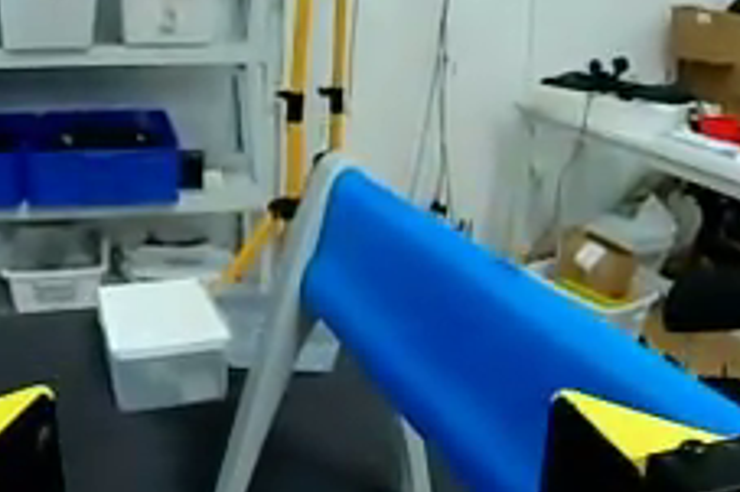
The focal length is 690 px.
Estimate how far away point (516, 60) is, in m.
2.78
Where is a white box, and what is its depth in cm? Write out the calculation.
Pixel: (167, 333)
Endpoints: (110, 351), (226, 335)
Size in pixels = sqrt((226 - 110)**2 + (351 - 335)**2) = 117 px
True size ~ 10.0 cm
Depth = focal length * true size / size in pixels = 690 * 10.0 / 117 = 59.0 cm
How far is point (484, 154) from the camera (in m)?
2.83
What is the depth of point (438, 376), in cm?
22.6
